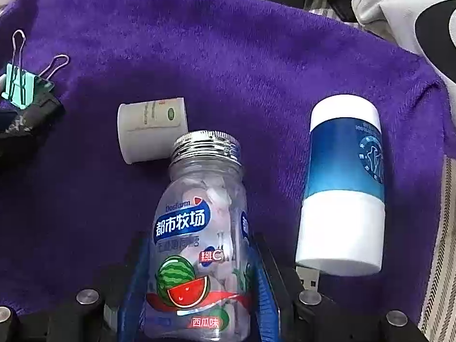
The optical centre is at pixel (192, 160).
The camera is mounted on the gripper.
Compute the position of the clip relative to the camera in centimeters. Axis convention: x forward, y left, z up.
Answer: (17.0, 12.0, 5.4)
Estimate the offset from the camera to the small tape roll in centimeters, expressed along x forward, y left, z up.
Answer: (12.8, 2.1, 1.6)
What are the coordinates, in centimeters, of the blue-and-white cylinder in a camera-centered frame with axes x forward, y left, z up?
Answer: (10.1, -5.5, -0.7)
